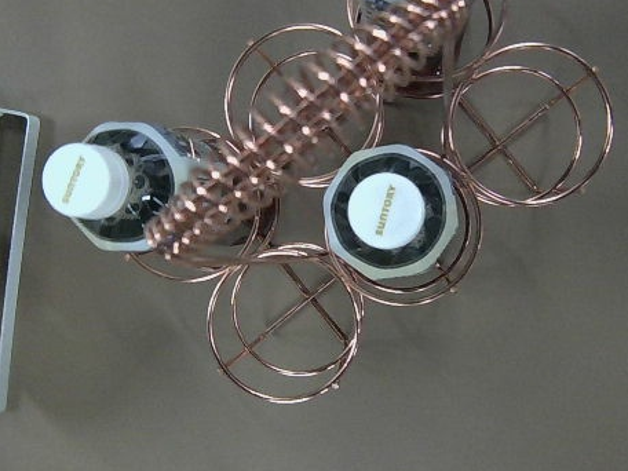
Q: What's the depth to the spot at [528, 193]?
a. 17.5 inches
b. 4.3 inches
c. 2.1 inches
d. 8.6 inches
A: a
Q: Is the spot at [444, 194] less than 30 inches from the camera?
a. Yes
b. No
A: a
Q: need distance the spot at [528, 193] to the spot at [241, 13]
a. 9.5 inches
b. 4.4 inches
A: a
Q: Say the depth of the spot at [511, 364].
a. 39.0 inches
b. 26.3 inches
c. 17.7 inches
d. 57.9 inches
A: c
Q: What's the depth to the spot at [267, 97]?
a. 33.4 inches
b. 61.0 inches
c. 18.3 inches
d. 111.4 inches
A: c
